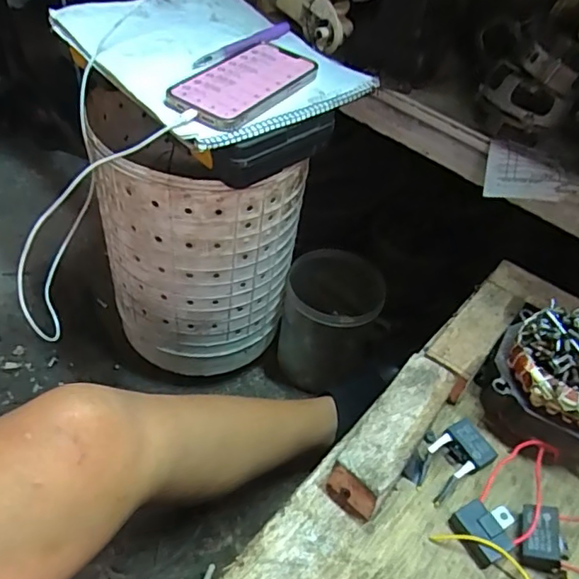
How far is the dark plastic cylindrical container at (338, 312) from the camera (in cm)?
81.1
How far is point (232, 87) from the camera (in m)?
0.531
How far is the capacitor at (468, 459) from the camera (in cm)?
40.1
